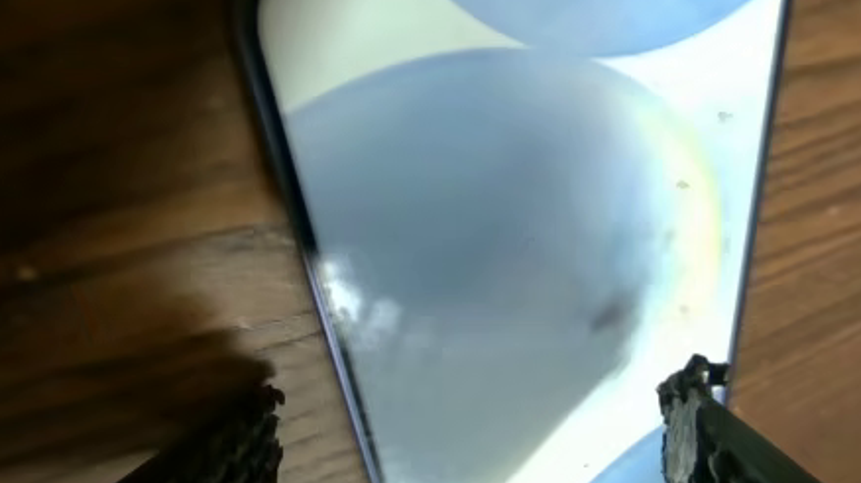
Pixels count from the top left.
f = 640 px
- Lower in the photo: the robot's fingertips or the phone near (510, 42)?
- The robot's fingertips.
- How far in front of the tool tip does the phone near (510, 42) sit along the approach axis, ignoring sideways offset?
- 0.6 inches.
